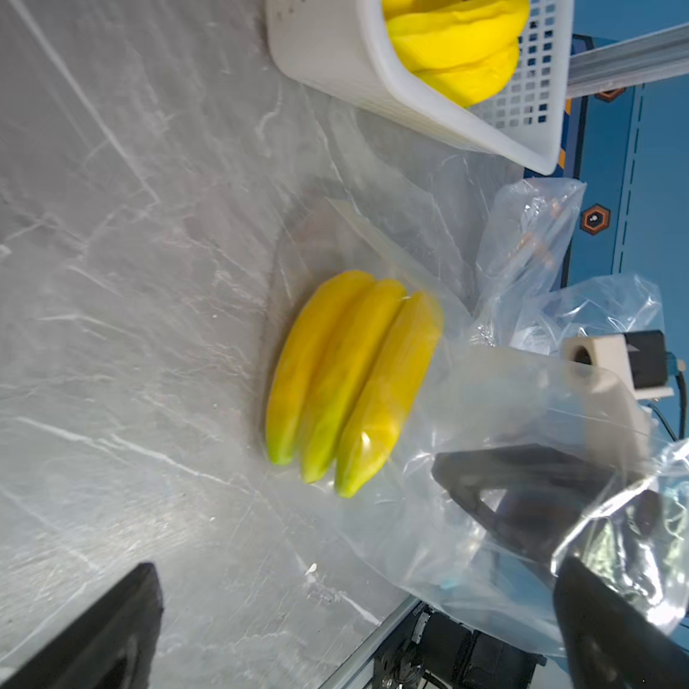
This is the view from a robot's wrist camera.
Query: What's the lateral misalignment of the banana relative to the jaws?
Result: 1.0 centimetres to the left
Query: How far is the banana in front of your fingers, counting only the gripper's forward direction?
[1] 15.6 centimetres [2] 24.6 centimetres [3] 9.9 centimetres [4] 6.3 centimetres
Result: 1
